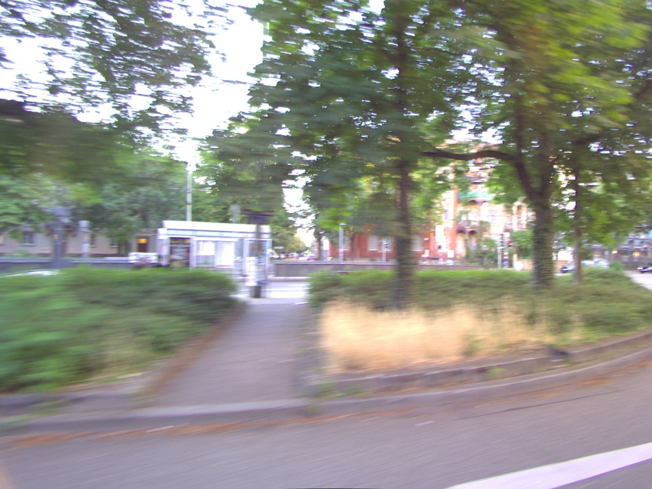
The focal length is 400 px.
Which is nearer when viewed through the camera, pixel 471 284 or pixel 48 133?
pixel 48 133

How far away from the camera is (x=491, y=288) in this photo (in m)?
10.3

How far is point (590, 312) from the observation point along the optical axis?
7.40 meters

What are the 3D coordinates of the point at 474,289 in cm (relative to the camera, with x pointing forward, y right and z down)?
(987, 370, 109)

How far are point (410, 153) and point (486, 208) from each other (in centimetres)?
5600

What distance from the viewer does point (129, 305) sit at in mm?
6677

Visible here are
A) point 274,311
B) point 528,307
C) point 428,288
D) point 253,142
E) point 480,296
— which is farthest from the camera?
point 428,288

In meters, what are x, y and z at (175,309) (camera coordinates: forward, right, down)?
(6.40, -2.37, 0.98)

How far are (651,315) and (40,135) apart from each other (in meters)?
13.3

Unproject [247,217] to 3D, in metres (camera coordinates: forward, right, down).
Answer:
(12.81, -2.47, -0.83)

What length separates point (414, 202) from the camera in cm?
1245

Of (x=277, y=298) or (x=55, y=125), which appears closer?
(x=55, y=125)

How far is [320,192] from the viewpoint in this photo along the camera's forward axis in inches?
236

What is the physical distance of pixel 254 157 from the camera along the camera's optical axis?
5510 mm

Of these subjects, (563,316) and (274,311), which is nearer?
(563,316)

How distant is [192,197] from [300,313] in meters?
37.7

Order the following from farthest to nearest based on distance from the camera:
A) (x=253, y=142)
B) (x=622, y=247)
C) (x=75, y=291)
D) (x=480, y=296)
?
(x=622, y=247)
(x=480, y=296)
(x=75, y=291)
(x=253, y=142)

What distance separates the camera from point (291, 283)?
19.7 m

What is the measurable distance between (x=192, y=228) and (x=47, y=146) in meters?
12.6

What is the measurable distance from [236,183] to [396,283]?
3.55 meters

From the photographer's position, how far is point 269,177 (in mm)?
5500

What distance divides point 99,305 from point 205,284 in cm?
225

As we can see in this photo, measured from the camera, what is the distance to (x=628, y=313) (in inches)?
329
